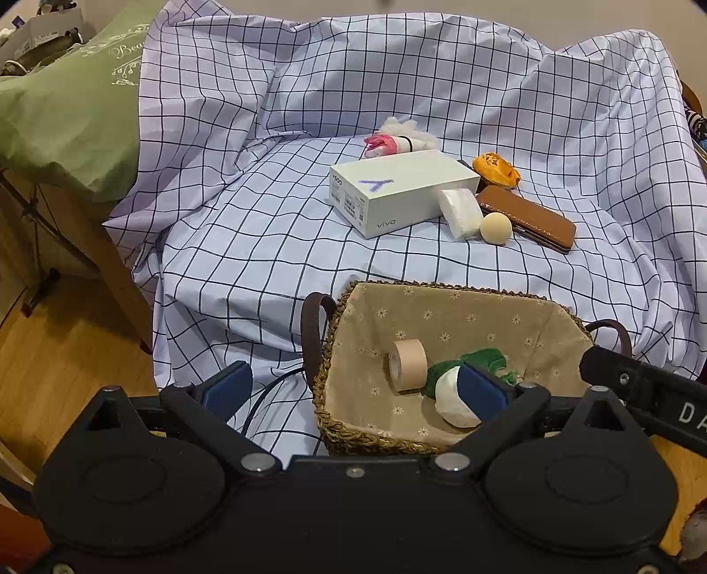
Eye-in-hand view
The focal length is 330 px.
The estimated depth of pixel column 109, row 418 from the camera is 0.071 m.
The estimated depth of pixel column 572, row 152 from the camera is 0.472 m.
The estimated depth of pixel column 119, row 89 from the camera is 0.280 m.
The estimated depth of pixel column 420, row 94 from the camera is 0.518 m.
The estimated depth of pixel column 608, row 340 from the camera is 0.289 m.
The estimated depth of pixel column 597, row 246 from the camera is 0.370 m.
